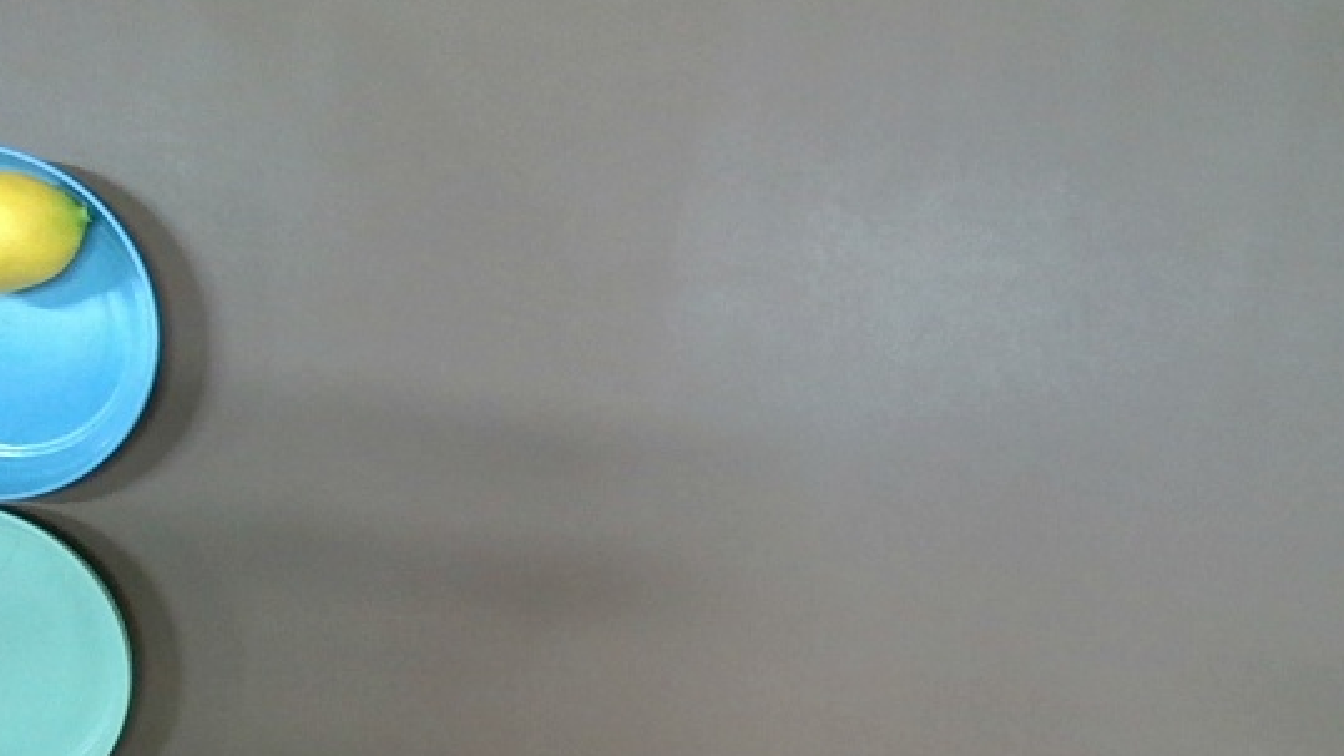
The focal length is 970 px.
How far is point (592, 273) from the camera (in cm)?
56.2
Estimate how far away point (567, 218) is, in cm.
55.8
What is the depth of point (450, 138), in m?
0.552
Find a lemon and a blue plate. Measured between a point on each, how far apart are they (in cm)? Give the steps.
Lemon: at (8, 235), depth ≈ 49.9 cm
Blue plate: at (46, 387), depth ≈ 55.9 cm
Offset across the image ≈ 7.9 cm
Depth offset = 55.9 − 49.9 = 6.0 cm
Straight-line distance = √(offset across the image² + depth offset²) = √(7.9² + 6.0²) = 9.9 cm
